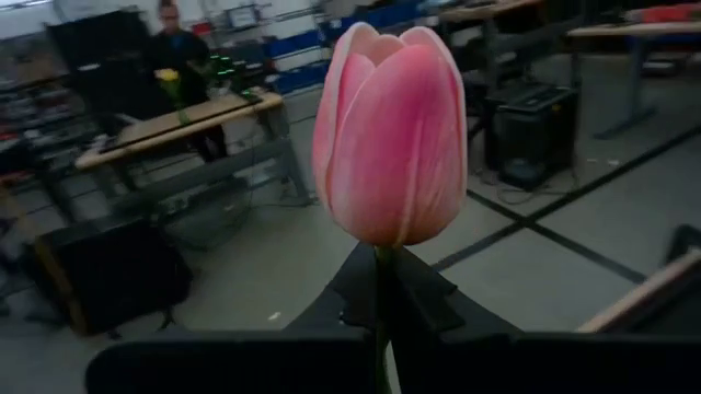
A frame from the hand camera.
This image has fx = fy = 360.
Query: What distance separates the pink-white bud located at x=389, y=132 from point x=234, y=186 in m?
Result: 3.01
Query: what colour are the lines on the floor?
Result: black
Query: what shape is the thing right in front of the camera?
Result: it's a rounded egg shape, a bit narrower towards the top.
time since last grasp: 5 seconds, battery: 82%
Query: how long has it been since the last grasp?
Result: 5 seconds
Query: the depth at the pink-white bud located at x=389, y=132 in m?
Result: 0.08
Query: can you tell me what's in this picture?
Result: a pink tulip is held up close to the camera between dark gripper fingers, with a cluttered workshop and a person by a table in the background.
